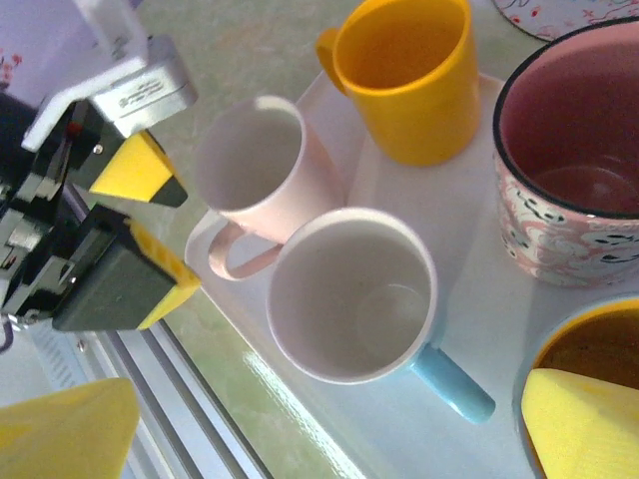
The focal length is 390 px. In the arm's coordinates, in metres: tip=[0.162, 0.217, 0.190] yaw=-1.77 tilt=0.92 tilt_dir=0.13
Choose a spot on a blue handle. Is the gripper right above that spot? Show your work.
Blue handle: pixel (433, 366)
Spot straight below the gripper: (441, 402)
Gap right in the image: about 0.013 m, ignoring height (the point only appears left of the landing spot because of the viewpoint)
Gap up in the image: about 0.013 m
Image right, in the arm's axes = (cos(yaw), sin(yaw)) = (cos(-1.77), sin(-1.77)) = (-0.198, -0.980)
Image up, in the arm's axes = (-sin(yaw), cos(yaw)) = (0.980, -0.198)
Move = gap right * image right + gap up * image up = 0.013 * (-0.198, -0.980) + 0.013 * (0.980, -0.198) = (0.010, -0.015) m
New position = tip + move = (0.162, 0.217) + (0.010, -0.015) = (0.172, 0.202) m
Length of the move = sqrt(0.010^2 + (-0.015)^2) = 0.018 m
Lined up (within 0.02 m)? 0.018 < 0.02, so yes
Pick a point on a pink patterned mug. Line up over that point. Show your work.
Pink patterned mug: pixel (566, 110)
Spot straight below the gripper: (441, 402)
Gap right in the image: about 0.093 m
Gap up in the image: about 0.133 m
Image right, in the arm's axes = (cos(yaw), sin(yaw)) = (cos(-1.77), sin(-1.77)) = (-0.198, -0.980)
Image up, in the arm's axes = (-sin(yaw), cos(yaw)) = (0.980, -0.198)
Move = gap right * image right + gap up * image up = 0.093 * (-0.198, -0.980) + 0.133 * (0.980, -0.198) = (0.112, -0.117) m
New position = tip + move = (0.162, 0.217) + (0.112, -0.117) = (0.274, 0.100) m
Length of the move = sqrt(0.112^2 + (-0.117)^2) = 0.162 m
Already lined up (within 0.02 m)? 0.162 >= 0.02, so no
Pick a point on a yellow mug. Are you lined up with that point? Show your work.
Yellow mug: pixel (400, 57)
Spot straight below the gripper: (441, 402)
Gap right in the image: about 0.014 m, ignoring height (the point only appears left of the landing spot because of the viewpoint)
Gap up in the image: about 0.231 m
Image right, in the arm's axes = (cos(yaw), sin(yaw)) = (cos(-1.77), sin(-1.77)) = (-0.198, -0.980)
Image up, in the arm's axes = (-sin(yaw), cos(yaw)) = (0.980, -0.198)
Move = gap right * image right + gap up * image up = 0.014 * (-0.198, -0.980) + 0.231 * (0.980, -0.198) = (0.224, -0.059) m
New position = tip + move = (0.162, 0.217) + (0.224, -0.059) = (0.386, 0.158) m
Length of the move = sqrt(0.224^2 + (-0.059)^2) = 0.232 m
Lined up (within 0.02 m)? 0.232 >= 0.02, so no
